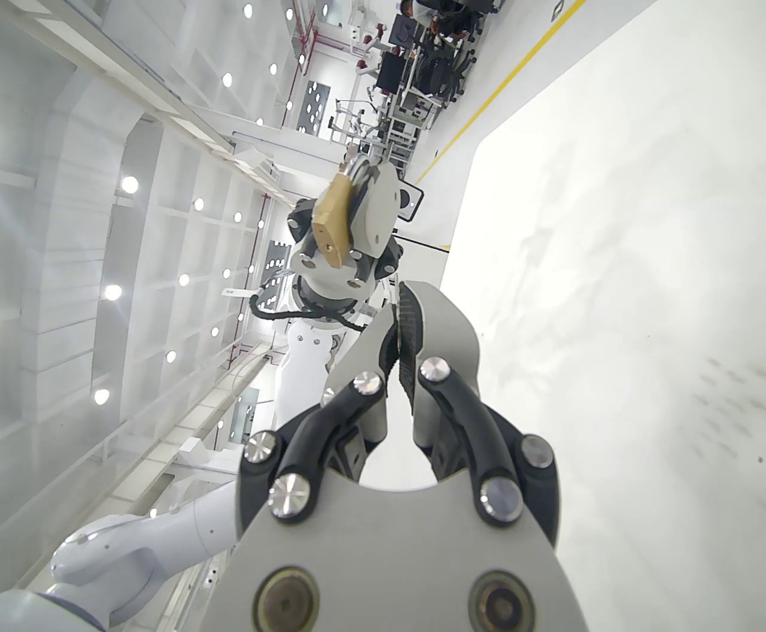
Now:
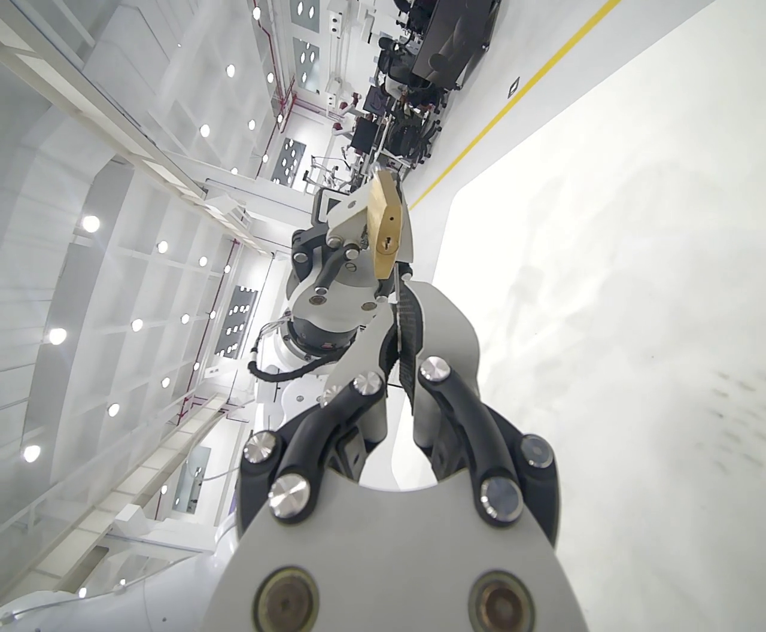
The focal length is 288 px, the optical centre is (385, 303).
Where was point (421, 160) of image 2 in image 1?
[453, 98]
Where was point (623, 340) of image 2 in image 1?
[617, 316]
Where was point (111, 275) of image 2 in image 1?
[155, 235]
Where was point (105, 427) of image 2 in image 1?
[164, 372]
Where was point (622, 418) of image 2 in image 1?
[603, 391]
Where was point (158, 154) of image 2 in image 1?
[184, 109]
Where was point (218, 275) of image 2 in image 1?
[253, 230]
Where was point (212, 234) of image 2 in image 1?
[243, 189]
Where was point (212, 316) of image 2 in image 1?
[251, 271]
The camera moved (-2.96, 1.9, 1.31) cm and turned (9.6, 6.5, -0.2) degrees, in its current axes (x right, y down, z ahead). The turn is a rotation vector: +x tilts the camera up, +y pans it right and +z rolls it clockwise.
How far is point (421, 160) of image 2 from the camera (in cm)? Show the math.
Same point in image 1: (453, 98)
Lens distortion: small
With the camera's turn undone = (453, 98) rotated by (-9.6, -6.5, 0.2) degrees = (415, 167)
Disparity in y = 167 - 160 = 7 px, too small to triangulate
Estimated depth ≈ 445.8 cm
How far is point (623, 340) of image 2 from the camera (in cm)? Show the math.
Same point in image 1: (617, 316)
Lens distortion: too large to triangulate
Estimated depth ≈ 20.5 cm
